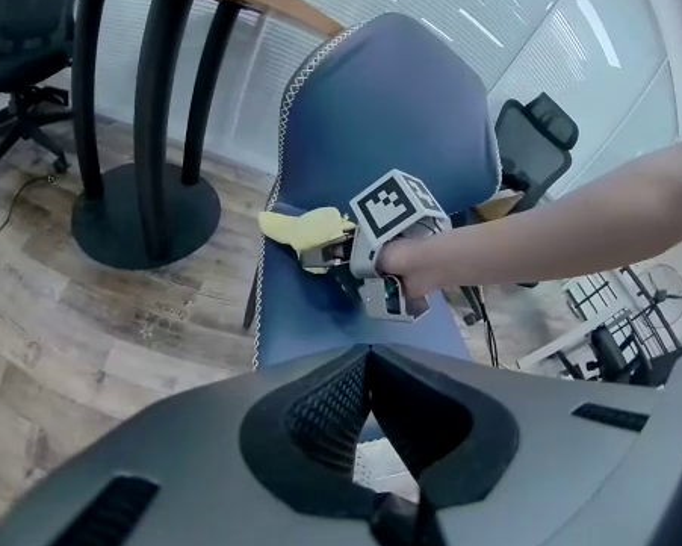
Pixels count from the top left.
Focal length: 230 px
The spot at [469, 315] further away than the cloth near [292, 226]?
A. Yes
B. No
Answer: A. Yes
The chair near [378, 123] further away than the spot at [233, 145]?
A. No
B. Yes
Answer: A. No
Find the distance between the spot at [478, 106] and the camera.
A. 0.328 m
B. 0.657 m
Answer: A. 0.328 m
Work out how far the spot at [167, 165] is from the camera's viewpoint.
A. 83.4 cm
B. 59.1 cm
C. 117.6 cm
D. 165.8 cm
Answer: A. 83.4 cm
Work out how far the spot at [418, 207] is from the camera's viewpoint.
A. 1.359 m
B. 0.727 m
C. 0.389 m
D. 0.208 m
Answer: D. 0.208 m
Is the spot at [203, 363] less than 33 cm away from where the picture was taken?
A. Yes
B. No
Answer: B. No
